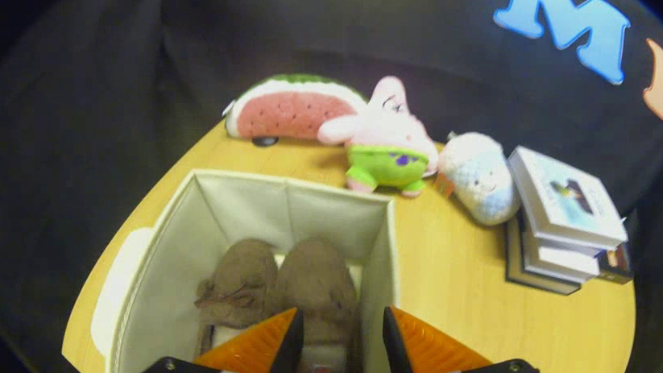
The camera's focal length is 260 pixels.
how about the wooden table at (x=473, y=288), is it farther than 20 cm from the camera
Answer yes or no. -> Yes.
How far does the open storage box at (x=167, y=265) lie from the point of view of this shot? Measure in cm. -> Maybe 19.5 cm.
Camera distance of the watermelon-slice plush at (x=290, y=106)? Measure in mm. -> The watermelon-slice plush at (x=290, y=106) sits about 466 mm away.
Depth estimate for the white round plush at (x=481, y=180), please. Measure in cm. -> Close to 38.6 cm.
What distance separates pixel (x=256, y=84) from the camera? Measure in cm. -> Roughly 49.9 cm from the viewpoint.
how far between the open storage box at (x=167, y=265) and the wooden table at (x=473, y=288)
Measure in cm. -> Around 39.7 cm, point to point.
